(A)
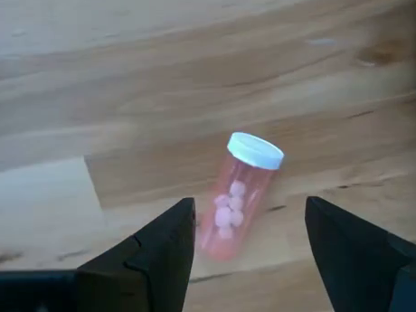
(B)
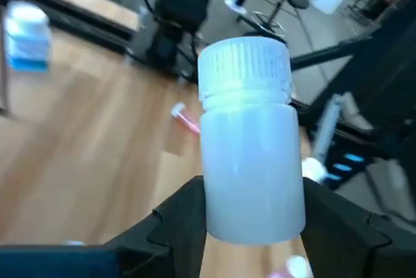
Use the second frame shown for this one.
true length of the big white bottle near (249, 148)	6.5 centimeters
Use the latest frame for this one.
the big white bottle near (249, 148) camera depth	8.8 centimeters
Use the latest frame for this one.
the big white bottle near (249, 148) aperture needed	3.3 centimeters
